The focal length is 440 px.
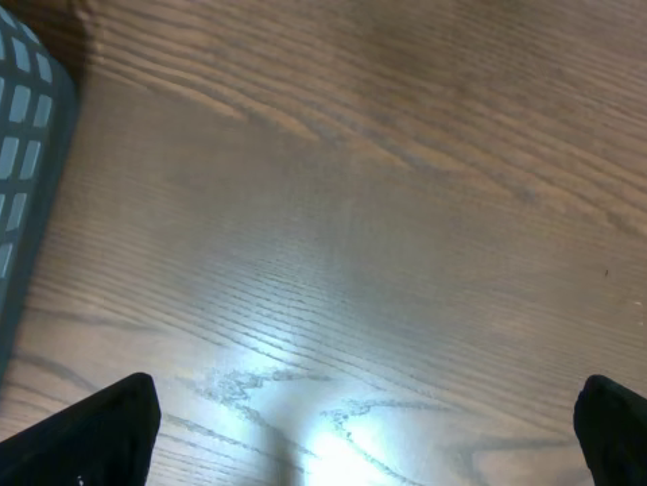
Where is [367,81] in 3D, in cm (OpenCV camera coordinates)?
(3.5, -12.7, 34.3)

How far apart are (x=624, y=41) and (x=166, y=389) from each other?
469 millimetres

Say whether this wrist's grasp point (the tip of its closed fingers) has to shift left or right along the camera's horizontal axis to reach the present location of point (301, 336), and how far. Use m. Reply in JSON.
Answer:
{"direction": "left", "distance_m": 0.026}

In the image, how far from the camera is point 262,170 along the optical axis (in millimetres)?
355

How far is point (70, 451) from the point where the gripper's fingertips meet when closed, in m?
0.053

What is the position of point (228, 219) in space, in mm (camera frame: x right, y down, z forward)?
(-75, -19, 361)

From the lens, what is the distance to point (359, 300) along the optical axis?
0.358 metres

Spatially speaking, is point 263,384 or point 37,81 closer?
point 37,81

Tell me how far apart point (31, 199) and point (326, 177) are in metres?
0.214

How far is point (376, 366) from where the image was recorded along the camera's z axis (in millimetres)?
362

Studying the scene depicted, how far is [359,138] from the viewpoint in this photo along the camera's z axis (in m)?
0.348

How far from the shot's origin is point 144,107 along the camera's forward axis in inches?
14.10

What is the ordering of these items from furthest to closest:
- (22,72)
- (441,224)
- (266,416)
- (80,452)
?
1. (266,416)
2. (441,224)
3. (22,72)
4. (80,452)

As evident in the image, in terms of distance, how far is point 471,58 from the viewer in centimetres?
33.6

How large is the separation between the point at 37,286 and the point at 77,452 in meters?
0.358

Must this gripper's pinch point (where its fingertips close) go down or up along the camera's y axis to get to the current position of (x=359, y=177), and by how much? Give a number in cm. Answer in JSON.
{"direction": "up", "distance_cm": 8.6}

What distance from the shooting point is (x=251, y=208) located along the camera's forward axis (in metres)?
0.359

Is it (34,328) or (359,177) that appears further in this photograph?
(34,328)

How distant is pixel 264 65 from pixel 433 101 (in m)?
0.136

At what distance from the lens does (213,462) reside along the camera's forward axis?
14.92 inches

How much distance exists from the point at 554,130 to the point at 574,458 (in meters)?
0.280

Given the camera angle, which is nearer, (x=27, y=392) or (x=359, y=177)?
(x=359, y=177)

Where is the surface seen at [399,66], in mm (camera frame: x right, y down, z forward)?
(60, -139, 341)

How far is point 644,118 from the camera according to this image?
32.9 centimetres

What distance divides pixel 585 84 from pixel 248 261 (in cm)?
30.6

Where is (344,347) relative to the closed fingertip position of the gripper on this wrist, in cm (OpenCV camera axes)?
(1.0, 5.2, 26.8)

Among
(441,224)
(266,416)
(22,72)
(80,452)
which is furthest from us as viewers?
(266,416)
